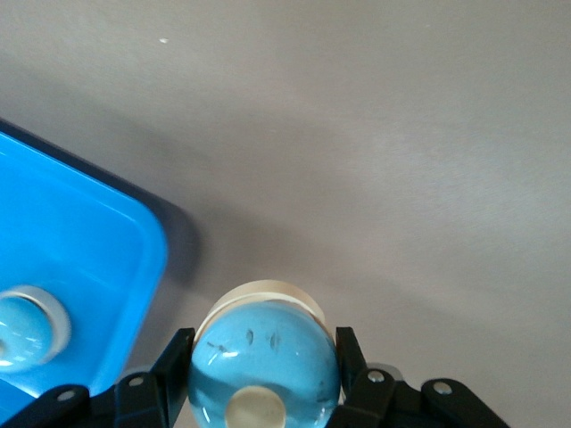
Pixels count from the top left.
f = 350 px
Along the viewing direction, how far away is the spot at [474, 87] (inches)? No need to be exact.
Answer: 9 inches
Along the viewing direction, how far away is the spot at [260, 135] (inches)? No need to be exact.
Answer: 9 inches
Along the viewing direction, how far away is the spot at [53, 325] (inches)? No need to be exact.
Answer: 10 inches
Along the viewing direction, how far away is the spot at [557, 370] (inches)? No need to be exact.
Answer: 10 inches
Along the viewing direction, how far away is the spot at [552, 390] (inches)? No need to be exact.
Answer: 10 inches
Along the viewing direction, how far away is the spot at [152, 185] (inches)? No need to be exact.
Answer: 10 inches
